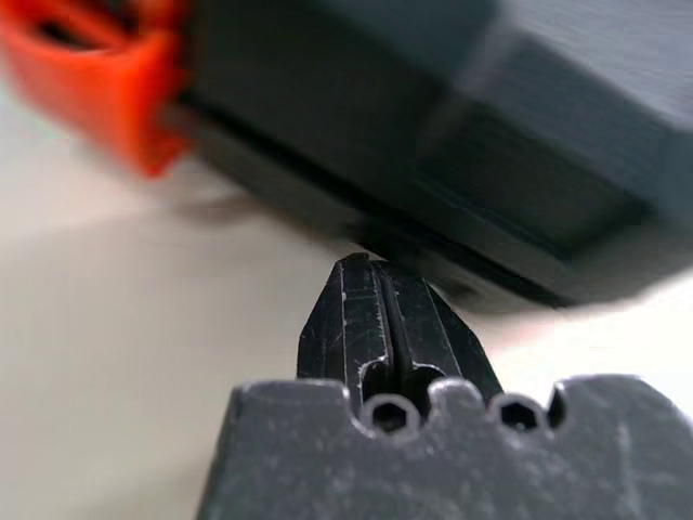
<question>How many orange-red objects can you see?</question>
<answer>Just one</answer>
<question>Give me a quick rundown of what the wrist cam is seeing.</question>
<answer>A scuffed black gripper points up from the bottom edge, with its fingertips near the middle of the frame. Beyond it, a big blurry dark grey or black object with angled faces fills the upper right, and a bright orange-red part with an opening is at the upper left. The surface behind them is pale and out of focus.</answer>
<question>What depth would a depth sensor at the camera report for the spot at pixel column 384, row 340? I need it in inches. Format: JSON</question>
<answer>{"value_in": 2.5}</answer>
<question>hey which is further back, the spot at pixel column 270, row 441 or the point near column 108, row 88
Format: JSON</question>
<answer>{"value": "point near column 108, row 88"}</answer>
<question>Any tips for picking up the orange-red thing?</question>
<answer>Open the jaws, approach slowly and grip its outer edge, keeping clear of the dark object beside it.</answer>
